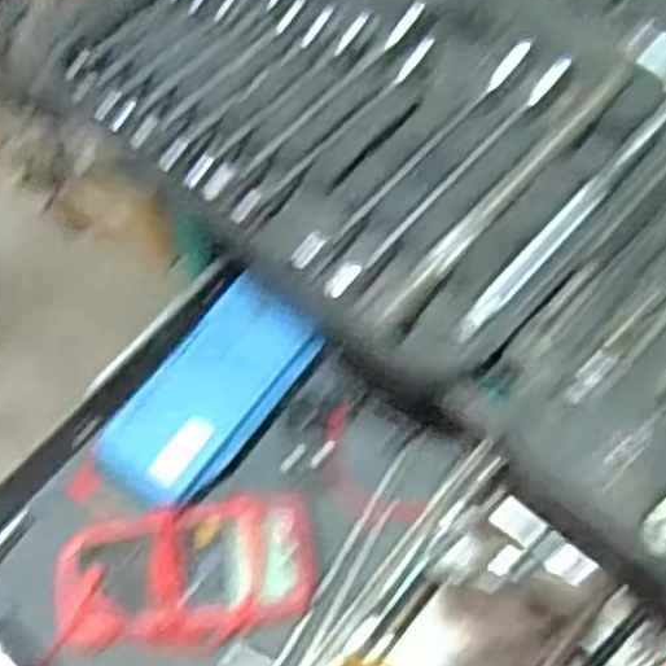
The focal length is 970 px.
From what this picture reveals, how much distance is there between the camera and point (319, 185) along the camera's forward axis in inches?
23.30

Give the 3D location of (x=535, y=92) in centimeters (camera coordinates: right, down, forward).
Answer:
(12.7, -15.1, 61.2)

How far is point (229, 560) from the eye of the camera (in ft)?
2.21

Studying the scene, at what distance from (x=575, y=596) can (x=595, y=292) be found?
254mm

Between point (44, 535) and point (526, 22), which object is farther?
point (44, 535)

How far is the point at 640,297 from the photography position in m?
0.54

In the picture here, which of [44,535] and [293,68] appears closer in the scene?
[293,68]

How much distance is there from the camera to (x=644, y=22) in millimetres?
648

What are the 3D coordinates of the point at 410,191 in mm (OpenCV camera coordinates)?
(46, -85, 583)

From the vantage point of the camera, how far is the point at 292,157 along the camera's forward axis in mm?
596

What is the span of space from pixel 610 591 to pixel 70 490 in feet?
1.34

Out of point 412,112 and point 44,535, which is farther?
point 44,535

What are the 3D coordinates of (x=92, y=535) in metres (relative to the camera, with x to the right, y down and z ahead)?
(-0.173, 0.146, 0.696)

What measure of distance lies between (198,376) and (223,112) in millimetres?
213

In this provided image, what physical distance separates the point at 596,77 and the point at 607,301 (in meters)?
0.17

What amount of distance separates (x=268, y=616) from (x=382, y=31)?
400mm

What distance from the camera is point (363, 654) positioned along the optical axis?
2.250ft

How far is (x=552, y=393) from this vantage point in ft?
1.68

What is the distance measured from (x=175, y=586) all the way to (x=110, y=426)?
0.13m

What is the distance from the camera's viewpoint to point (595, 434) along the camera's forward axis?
504 millimetres

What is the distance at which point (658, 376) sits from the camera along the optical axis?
51.8 centimetres
